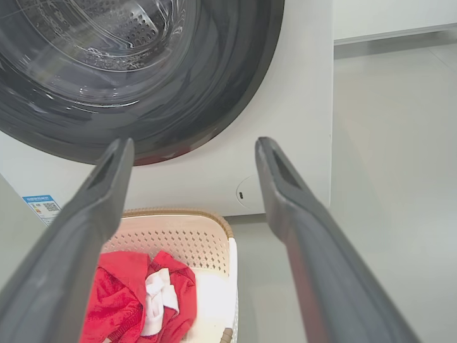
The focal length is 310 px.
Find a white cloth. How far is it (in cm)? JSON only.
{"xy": [162, 294], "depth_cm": 46.0}
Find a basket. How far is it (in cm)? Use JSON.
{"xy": [181, 231], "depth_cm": 50.6}
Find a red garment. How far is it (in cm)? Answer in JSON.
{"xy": [117, 315], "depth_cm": 42.0}
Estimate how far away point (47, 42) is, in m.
0.439
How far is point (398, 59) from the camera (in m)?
0.971
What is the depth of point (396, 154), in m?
0.662
